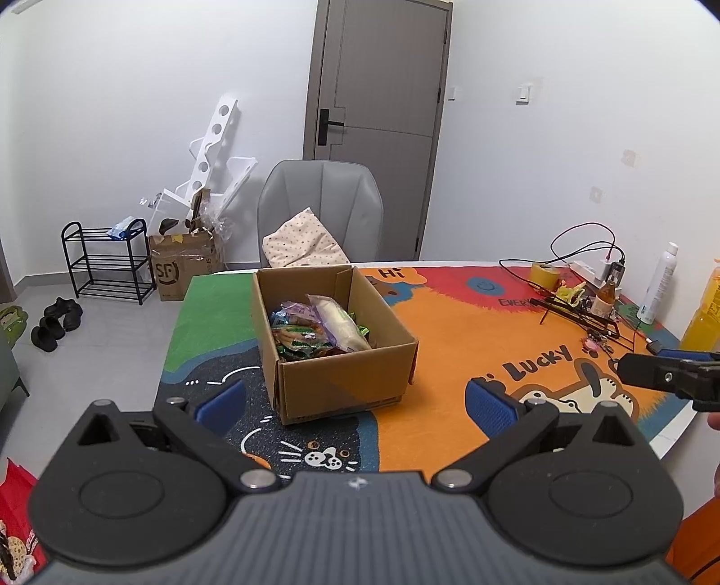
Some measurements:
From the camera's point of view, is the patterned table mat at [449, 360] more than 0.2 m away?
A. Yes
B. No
A.
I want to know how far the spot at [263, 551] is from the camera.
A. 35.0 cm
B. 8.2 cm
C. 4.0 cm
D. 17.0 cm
C.
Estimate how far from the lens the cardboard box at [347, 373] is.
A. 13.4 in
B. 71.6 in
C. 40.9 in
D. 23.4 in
A.
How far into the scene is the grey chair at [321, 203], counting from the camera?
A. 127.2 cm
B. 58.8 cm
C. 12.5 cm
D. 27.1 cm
A.
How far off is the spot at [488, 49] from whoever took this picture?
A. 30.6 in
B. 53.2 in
B.
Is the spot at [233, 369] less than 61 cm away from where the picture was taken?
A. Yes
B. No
A.
